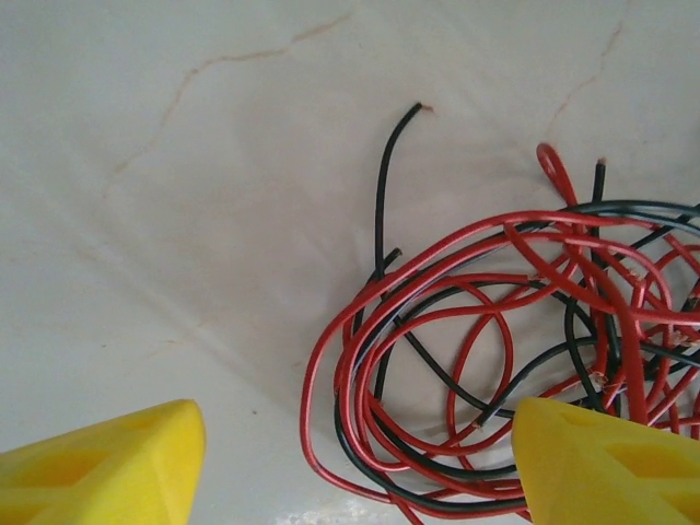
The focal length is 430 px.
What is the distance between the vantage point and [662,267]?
18.9 cm

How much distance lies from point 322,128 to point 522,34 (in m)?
0.099

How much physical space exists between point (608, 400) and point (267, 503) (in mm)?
148

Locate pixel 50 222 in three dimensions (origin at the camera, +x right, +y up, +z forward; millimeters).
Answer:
(-120, 16, 171)

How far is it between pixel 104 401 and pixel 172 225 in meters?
0.075

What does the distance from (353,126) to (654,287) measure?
0.490 feet

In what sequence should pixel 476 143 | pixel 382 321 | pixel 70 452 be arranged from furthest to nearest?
pixel 476 143
pixel 382 321
pixel 70 452

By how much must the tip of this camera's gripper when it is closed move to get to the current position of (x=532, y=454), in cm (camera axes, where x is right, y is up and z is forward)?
(3.5, -0.4, -0.8)

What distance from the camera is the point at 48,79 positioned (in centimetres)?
17.3

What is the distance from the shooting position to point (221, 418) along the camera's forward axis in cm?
17.3

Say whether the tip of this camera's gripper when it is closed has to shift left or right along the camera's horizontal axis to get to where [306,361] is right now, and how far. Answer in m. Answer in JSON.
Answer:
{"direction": "left", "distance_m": 0.020}

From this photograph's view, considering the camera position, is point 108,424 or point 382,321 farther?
point 382,321

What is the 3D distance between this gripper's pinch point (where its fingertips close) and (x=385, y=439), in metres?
0.084

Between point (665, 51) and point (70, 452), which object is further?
point (665, 51)

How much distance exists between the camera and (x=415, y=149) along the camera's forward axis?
0.184 meters

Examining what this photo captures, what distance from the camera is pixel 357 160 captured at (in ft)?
0.596

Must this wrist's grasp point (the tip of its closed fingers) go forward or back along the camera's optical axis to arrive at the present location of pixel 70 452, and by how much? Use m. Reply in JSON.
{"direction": "back", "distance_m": 0.021}

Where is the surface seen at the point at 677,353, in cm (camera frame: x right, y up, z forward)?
(13.7, -3.9, 17.9)

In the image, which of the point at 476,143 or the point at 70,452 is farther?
the point at 476,143

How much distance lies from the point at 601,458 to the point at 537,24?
0.623 ft

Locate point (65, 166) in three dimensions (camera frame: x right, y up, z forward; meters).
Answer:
(-0.115, 0.038, 0.172)

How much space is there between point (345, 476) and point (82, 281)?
5.21 inches

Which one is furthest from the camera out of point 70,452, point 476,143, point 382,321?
point 476,143

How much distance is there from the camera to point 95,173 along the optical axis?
0.173 m

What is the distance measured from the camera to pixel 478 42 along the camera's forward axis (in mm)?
188

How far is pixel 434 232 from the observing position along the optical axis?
0.600 ft

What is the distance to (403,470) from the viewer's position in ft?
0.583
